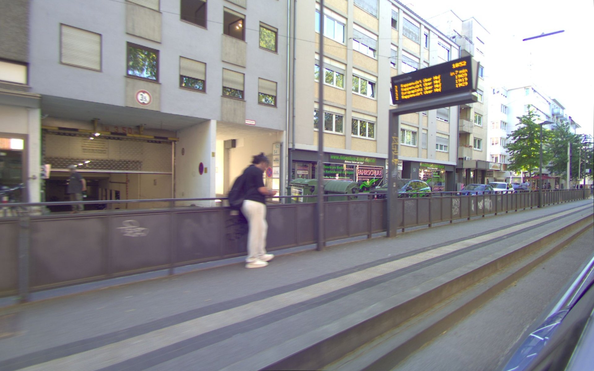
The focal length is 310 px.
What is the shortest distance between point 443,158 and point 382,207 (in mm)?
25039

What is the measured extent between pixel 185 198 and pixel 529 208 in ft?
53.4

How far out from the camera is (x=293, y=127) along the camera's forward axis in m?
16.6

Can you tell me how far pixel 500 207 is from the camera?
40.8ft

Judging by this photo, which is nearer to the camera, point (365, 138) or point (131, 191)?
point (365, 138)

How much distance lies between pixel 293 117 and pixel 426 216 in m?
9.92

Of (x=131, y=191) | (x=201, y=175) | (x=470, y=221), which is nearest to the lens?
(x=470, y=221)

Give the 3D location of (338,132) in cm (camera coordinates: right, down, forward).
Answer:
(289, -305, 1948)

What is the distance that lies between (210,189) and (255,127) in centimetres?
812

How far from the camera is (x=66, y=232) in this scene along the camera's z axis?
127 inches

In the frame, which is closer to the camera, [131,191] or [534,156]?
[131,191]

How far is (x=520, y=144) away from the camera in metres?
34.1

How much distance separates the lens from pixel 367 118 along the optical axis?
2143 cm

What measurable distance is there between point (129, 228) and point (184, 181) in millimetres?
13370

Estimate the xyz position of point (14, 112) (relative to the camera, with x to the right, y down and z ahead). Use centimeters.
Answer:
(-879, -210, 967)

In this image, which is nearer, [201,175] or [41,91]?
[41,91]

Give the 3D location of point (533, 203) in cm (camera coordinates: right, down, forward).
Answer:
(1234, 105, 1576)

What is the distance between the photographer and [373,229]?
6737 mm

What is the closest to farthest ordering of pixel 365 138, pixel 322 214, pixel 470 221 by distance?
pixel 322 214 → pixel 470 221 → pixel 365 138

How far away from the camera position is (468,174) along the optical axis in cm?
3358

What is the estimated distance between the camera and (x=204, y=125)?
14408 millimetres

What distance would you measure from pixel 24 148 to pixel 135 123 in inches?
239

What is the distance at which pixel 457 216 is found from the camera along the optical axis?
9695 mm
